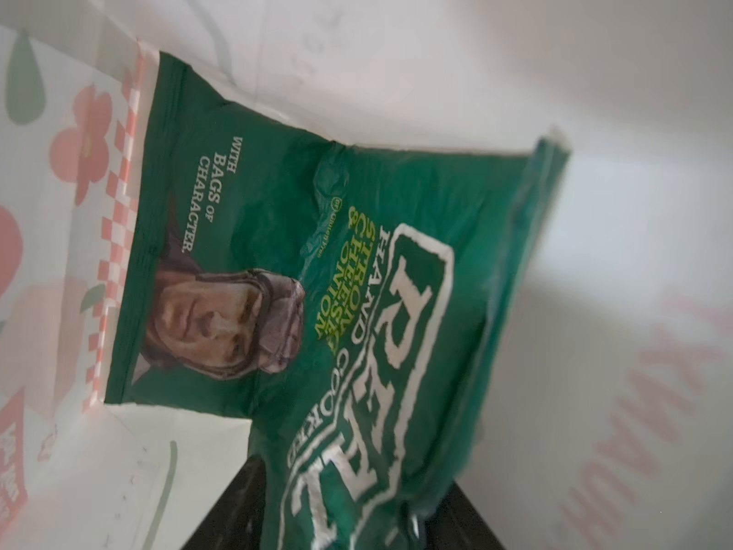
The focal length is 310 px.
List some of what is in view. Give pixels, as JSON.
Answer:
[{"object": "green crisp bag", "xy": [296, 239]}]

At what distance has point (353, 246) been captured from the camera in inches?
5.15

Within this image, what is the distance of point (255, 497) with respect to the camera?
0.242ft

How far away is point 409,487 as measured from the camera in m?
0.071

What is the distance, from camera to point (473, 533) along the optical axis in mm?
62

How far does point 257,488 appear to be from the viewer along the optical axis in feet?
0.251

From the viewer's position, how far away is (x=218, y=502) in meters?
0.067

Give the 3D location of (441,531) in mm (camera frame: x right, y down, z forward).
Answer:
(16, 53, 66)

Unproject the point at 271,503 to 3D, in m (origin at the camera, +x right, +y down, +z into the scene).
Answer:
(-0.033, 0.073, 0.099)

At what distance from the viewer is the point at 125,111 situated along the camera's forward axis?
0.126 meters

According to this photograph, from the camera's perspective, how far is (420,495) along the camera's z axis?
7.0 cm
